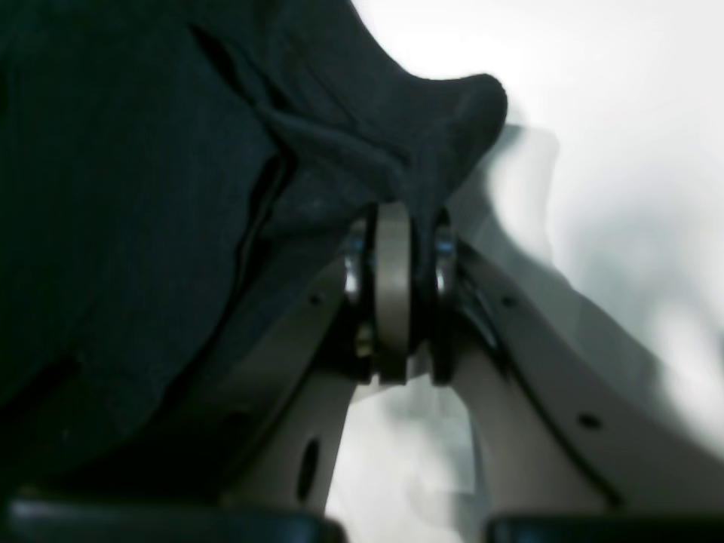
Report the depth value at point x=541, y=225. In cm, please. 12.1
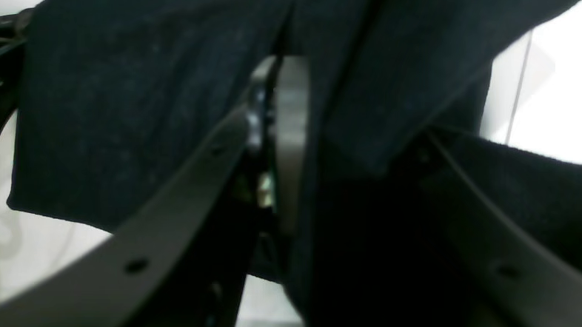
Report the depth value at point x=476, y=270. In cm, please. 5.8
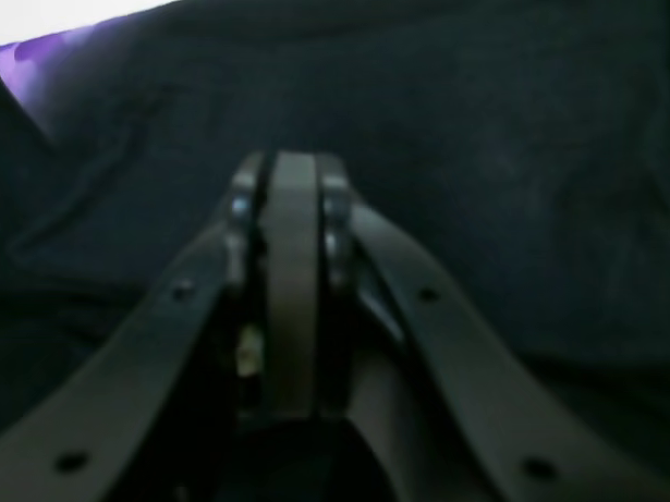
Report the depth value at point x=416, y=210. In cm, please. 16.8
